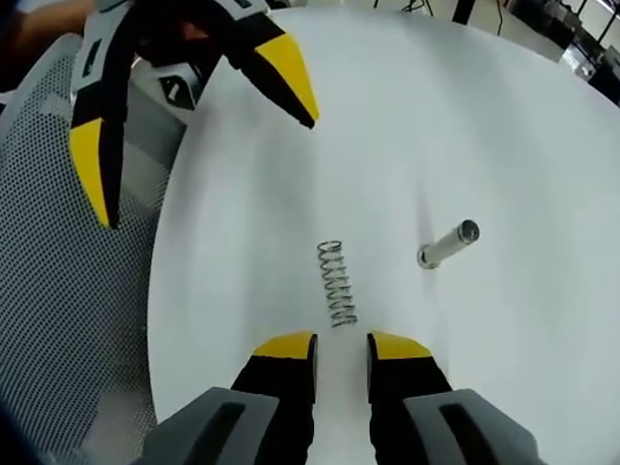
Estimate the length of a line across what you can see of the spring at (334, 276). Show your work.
True size ~ 5.4 cm
Edges: (328, 240), (344, 324)
Size in pixels = sqrt((344 - 328)**2 + (324 - 240)**2) = 86 px
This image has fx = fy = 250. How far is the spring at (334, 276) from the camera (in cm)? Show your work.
Distance from the camera = focal length * true size / size in pixels = 250 * 5.4 / 86 = 15.7 cm
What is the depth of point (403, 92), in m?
0.215
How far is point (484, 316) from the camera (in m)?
0.144
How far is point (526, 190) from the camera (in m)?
0.181
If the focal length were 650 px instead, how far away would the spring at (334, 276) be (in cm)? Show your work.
Distance from the camera = focal length * true size / size in pixels = 650 * 5.4 / 86 = 40.8 cm
